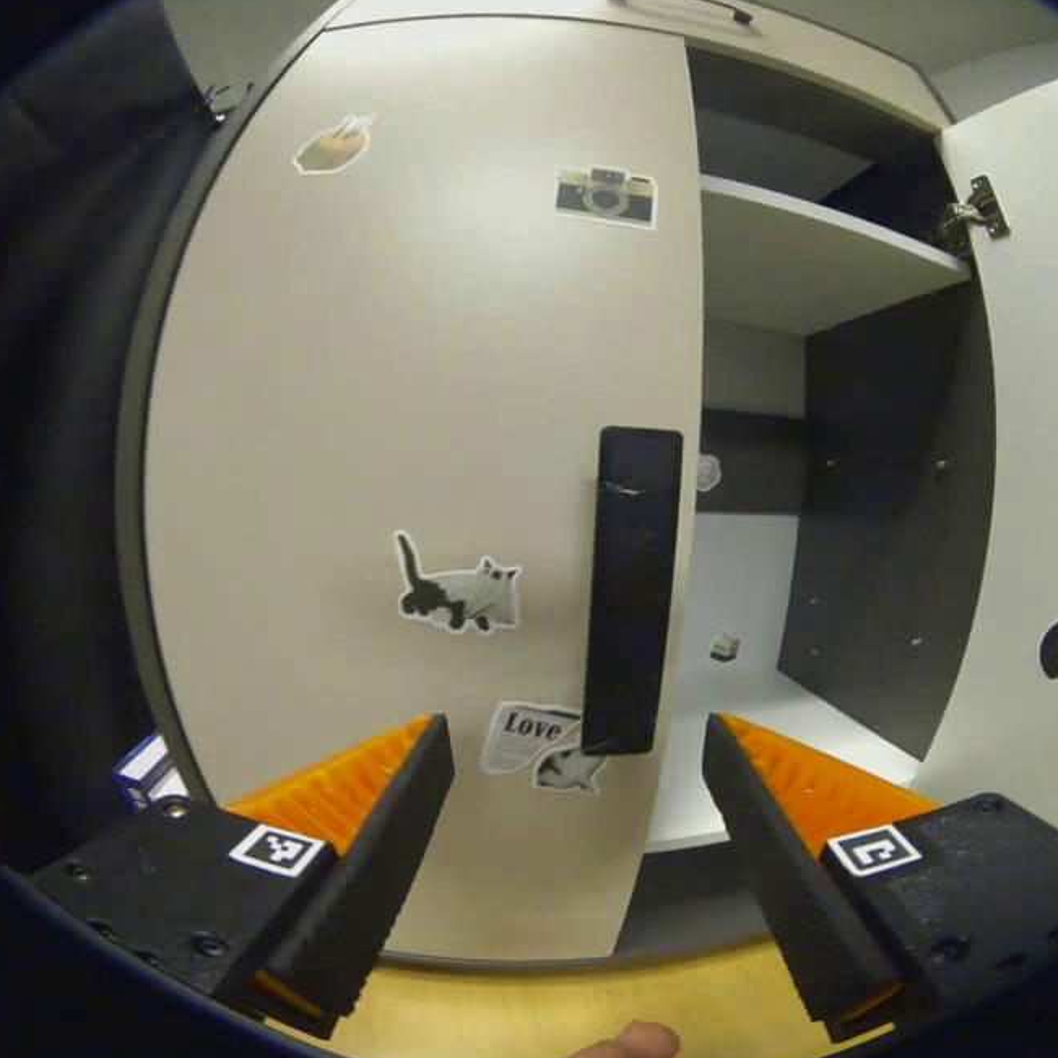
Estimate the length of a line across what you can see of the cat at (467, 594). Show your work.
Real size: about 5.0 cm
Edge pixels: (403, 575), (519, 610)
Size in the image = sqrt((519 - 403)^2 + (610 - 575)^2) = 121 px
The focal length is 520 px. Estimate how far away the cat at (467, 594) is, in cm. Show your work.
Depth = focal length * real size / size in the image = 520 * 5.0 / 121 = 21.5 cm
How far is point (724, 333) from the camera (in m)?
0.518
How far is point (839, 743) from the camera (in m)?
0.362
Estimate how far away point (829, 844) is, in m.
0.066
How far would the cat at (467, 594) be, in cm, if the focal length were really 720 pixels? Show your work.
Depth = focal length * real size / size in the image = 720 * 5.0 / 121 = 29.8 cm
